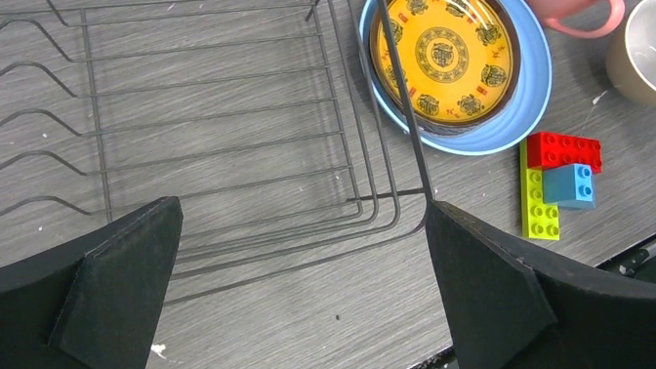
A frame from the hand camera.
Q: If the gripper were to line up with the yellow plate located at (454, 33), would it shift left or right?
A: I'd say right.
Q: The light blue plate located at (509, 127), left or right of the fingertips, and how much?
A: About 0.19 m to the right, I think.
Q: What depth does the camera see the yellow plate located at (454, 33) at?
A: Approximately 0.40 m.
